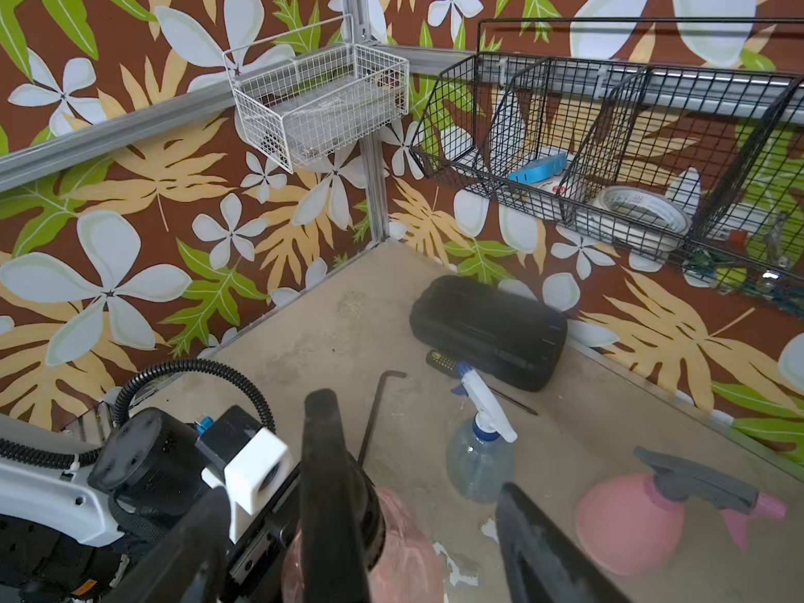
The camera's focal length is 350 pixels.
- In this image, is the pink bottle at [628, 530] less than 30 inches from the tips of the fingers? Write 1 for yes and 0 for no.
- 1
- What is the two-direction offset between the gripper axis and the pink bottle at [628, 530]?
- right by 10.6 inches and down by 10.1 inches
